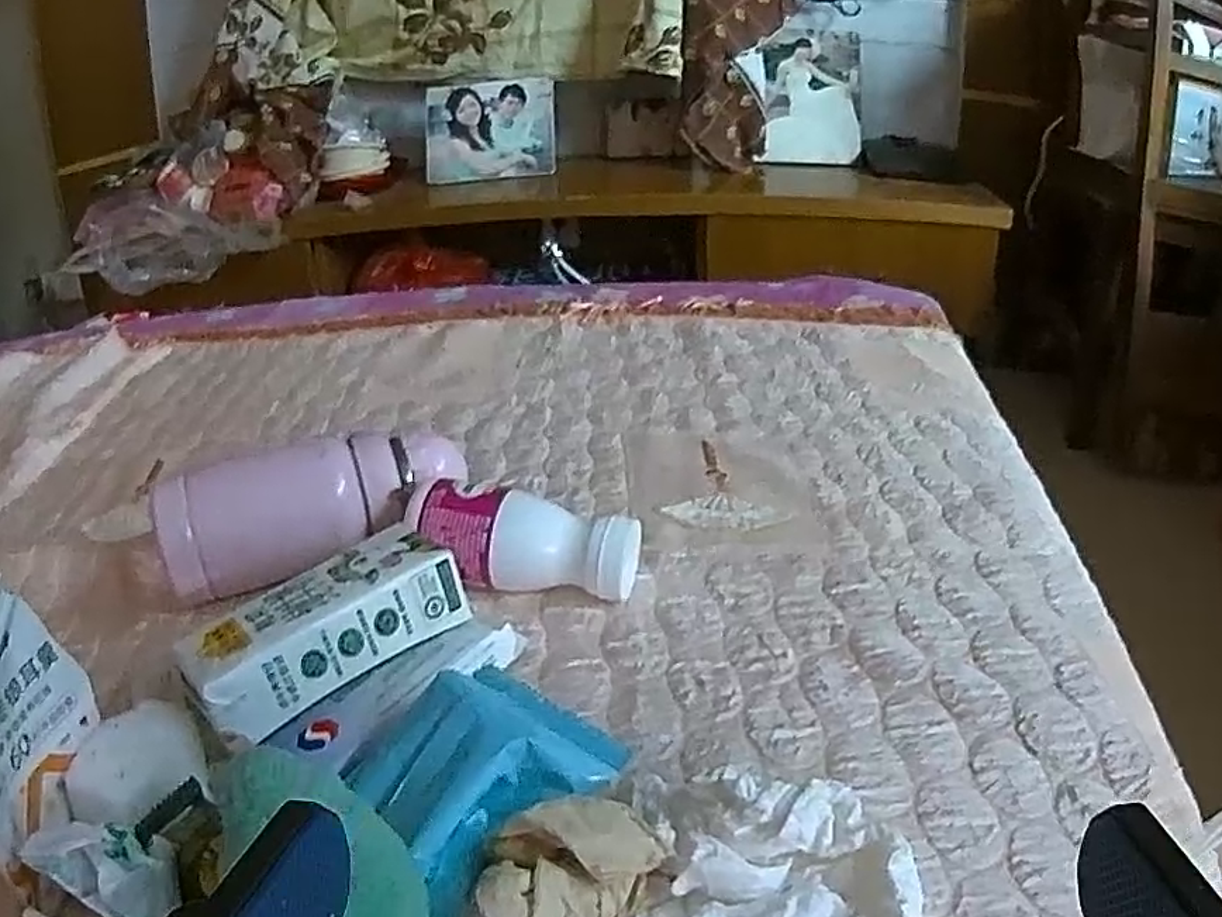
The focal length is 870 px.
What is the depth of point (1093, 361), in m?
1.414
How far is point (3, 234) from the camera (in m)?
1.573
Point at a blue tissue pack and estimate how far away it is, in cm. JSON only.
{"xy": [477, 751], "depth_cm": 27.7}
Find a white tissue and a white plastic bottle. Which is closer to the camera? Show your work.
White tissue: pixel (782, 866), depth ≈ 26.8 cm
White plastic bottle: pixel (508, 535), depth ≈ 39.0 cm
Compare the depths: 26.8 < 39.0
Closer to the camera: white tissue
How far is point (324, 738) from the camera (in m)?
0.306
